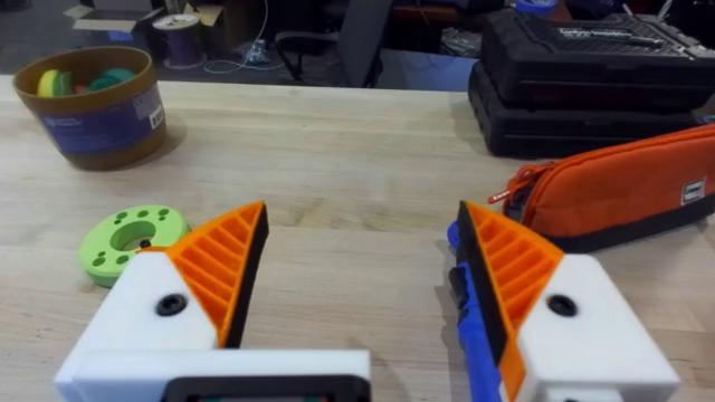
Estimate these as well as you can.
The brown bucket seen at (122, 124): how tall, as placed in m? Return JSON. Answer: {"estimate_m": 0.093}
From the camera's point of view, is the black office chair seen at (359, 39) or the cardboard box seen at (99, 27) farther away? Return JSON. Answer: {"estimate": "cardboard box"}
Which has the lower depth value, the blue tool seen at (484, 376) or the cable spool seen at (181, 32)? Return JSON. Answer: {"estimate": "blue tool"}
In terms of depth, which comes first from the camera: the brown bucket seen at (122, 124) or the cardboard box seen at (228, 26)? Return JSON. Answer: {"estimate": "brown bucket"}
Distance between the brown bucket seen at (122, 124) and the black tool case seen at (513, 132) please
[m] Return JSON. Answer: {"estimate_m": 0.439}
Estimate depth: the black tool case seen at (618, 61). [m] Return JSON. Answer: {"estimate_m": 0.426}
